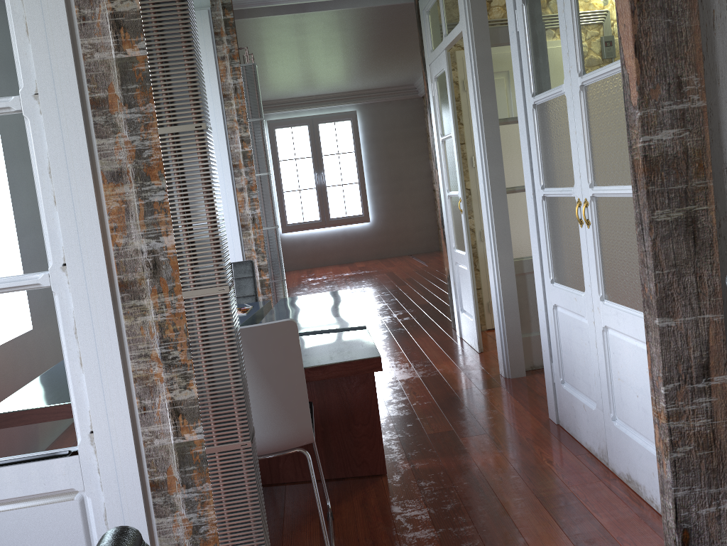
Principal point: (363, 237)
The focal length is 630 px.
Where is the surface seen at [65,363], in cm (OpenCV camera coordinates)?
(-75, 32, 158)

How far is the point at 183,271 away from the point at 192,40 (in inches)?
21.8

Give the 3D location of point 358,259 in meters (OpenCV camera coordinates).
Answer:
(-0.10, 0.40, 11.37)

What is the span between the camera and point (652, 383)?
1.65 m

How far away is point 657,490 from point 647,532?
0.16 meters

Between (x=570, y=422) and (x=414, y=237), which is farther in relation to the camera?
(x=414, y=237)

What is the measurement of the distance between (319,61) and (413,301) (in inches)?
136

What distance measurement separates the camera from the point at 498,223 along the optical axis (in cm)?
386

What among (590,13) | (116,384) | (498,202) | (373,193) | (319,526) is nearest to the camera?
(116,384)

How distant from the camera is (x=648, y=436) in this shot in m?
2.29

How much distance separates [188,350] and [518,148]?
2904 mm

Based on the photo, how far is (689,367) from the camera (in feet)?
5.26

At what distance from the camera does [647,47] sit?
1537mm

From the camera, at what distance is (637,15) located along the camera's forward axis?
153 cm

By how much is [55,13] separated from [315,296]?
262 cm

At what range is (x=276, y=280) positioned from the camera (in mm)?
4660

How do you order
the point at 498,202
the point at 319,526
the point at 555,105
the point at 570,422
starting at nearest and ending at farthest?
the point at 319,526 → the point at 555,105 → the point at 570,422 → the point at 498,202

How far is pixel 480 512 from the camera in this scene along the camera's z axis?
2425 mm

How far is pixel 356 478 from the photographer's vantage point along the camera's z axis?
284cm

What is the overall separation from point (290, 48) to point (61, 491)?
6.37 metres

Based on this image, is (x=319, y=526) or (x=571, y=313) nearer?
(x=319, y=526)

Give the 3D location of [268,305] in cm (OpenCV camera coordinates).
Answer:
(-60, 42, 393)

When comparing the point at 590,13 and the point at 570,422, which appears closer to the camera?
the point at 590,13
